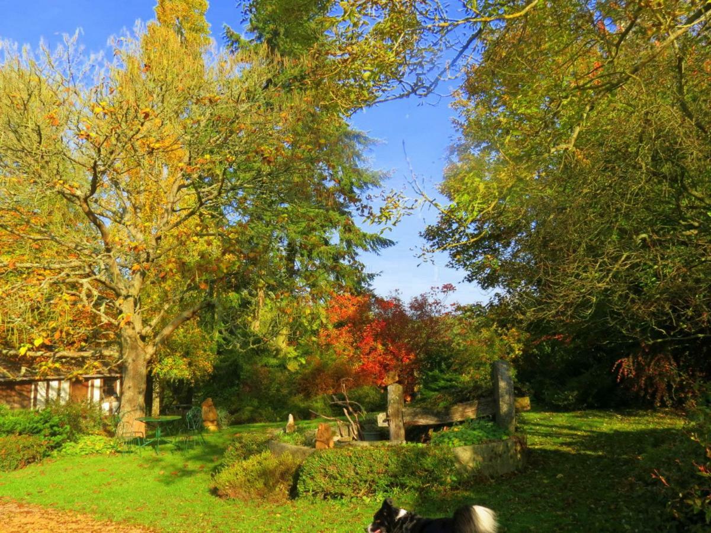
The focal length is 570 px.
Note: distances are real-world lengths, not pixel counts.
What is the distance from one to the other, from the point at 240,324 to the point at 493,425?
1124cm

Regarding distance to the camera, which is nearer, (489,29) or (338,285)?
(489,29)

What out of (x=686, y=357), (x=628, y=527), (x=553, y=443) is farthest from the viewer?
(x=686, y=357)

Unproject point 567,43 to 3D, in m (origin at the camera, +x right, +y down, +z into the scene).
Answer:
(3.14, -3.31, 8.43)

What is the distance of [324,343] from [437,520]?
2189cm

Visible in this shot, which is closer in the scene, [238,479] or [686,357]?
[238,479]

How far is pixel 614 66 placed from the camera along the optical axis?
8.12 metres

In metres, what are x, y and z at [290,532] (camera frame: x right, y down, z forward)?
(-1.02, 4.15, 8.88)

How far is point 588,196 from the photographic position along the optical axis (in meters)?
10.1

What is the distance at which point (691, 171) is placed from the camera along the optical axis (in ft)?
30.2

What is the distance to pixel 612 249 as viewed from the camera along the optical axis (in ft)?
31.0

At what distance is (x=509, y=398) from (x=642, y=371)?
7191mm

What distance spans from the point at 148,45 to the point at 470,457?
614 inches

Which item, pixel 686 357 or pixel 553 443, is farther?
pixel 686 357

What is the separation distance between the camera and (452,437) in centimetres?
1156

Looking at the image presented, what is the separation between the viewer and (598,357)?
21359mm

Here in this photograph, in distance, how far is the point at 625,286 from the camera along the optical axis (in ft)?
33.3

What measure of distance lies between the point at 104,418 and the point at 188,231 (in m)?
8.86

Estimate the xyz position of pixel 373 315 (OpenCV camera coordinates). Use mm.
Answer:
(876, 2398, 27578)

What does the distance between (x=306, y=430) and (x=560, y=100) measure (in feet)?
36.2

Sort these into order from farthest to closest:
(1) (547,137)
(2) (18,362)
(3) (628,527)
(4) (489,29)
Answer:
(2) (18,362) → (1) (547,137) → (4) (489,29) → (3) (628,527)

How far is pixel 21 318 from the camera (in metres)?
15.0

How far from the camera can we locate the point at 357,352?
26359mm
